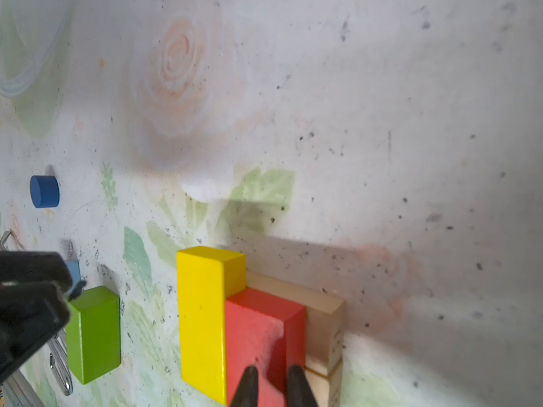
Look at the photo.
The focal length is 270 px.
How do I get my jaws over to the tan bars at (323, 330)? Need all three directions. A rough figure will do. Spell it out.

Two centimetres right; one centimetre up; one centimetre forward

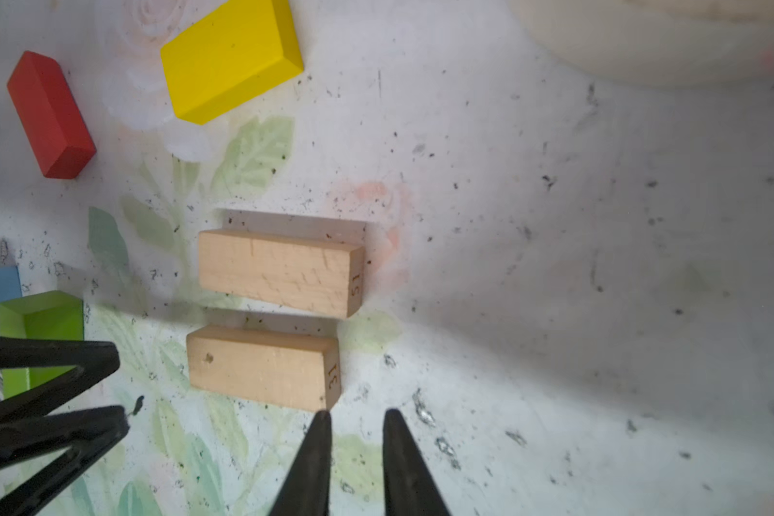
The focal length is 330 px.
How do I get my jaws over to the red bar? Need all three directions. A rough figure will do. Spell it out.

Seventeen centimetres left; seven centimetres up; thirteen centimetres forward

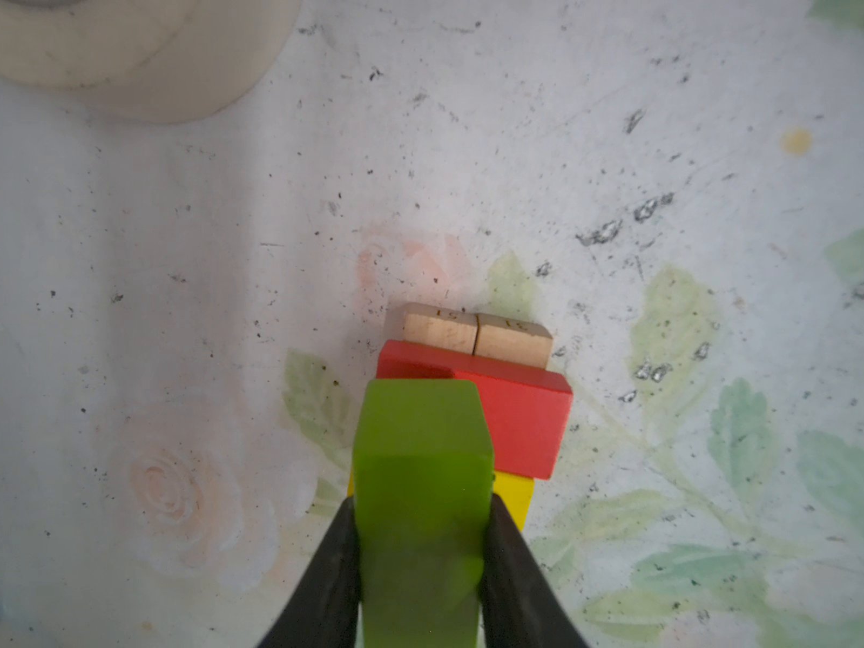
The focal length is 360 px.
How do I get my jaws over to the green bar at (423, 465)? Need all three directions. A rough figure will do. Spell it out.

Zero centimetres right; three centimetres up; one centimetre back

